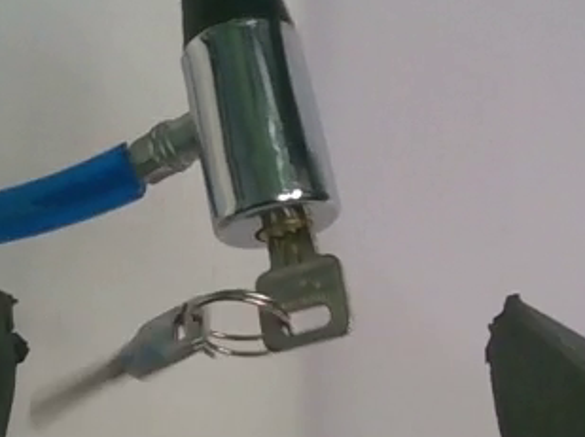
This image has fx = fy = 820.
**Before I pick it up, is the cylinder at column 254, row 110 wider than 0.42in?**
yes

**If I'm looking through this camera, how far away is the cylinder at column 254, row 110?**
approximately 6.1in

